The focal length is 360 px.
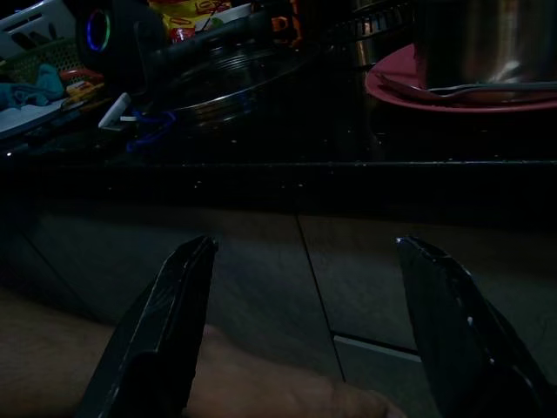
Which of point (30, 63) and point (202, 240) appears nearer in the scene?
point (202, 240)

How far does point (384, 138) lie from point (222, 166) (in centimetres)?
13.1

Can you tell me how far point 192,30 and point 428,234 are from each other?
63.5 centimetres

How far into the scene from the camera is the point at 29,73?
0.83 meters

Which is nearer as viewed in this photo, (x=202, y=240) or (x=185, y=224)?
(x=202, y=240)

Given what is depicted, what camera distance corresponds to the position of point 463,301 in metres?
0.07

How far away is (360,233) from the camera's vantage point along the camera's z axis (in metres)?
0.30

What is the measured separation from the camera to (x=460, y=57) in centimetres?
23.7

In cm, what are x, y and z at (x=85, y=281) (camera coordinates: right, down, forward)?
(-38.3, 14.9, 68.7)

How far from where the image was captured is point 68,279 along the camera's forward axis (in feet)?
2.32

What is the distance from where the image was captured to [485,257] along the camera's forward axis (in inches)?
10.12

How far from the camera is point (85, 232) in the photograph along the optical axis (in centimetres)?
55.6

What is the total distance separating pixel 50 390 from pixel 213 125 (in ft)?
0.89

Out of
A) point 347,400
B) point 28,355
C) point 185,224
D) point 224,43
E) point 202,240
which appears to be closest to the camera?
point 202,240

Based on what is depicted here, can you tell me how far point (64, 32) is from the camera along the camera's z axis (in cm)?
81.3

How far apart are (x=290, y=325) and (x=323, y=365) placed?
0.266 ft

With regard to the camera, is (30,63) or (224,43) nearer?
(224,43)

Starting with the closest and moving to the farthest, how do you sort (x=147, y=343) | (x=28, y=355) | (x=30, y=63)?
(x=147, y=343) → (x=28, y=355) → (x=30, y=63)

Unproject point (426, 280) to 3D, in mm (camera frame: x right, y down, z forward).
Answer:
(37, 20, 92)

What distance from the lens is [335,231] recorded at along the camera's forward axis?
1.020 feet

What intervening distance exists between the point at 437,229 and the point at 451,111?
0.290ft

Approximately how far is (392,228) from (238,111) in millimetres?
224

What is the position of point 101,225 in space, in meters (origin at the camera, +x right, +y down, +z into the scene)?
(-0.264, 0.030, 0.516)
